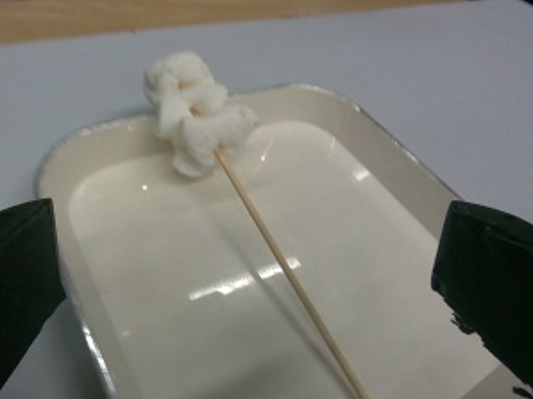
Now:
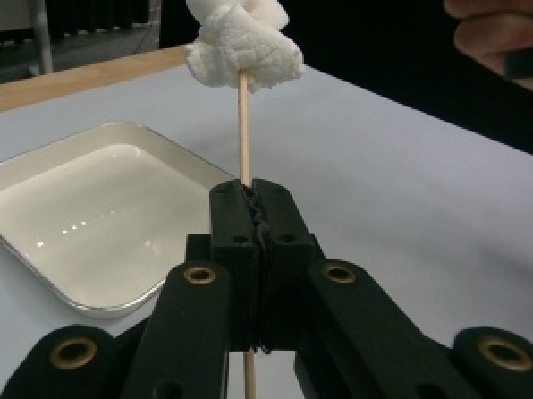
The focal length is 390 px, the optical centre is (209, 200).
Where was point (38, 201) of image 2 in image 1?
[156, 205]
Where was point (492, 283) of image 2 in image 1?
out of view
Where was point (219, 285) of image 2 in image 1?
on the gripper
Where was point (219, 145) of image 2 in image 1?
[466, 164]
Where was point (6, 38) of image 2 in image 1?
out of view
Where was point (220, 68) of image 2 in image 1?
moved
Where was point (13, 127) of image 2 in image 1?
[148, 59]
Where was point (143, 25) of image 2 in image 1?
out of view
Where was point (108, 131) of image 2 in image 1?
[291, 99]
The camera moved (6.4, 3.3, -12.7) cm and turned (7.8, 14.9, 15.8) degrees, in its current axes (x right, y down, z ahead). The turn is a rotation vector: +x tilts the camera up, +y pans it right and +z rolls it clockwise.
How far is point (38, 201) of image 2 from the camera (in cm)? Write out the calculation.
Same point in image 1: (156, 205)
Lens distortion: small
With the camera's turn undone = (156, 205) rotated by (-7.8, -14.9, -15.8) degrees = (57, 291)
Shift in y = 291 − 201 = 90 px
Pixels from centre = 291 − 200 = 91 px
Depth = (focal length × move down − pixels from centre × move ahead) / shift = (390 × 3.3 − 91 × (-12.7)) / 90 = (1287 − (-1155.7)) / 90 = 2442.7 / 90 = 27.1 cm
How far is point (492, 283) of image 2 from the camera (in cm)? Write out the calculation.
Same point in image 1: out of view, so can't triangulate
Estimated depth ≈ 26.6 cm
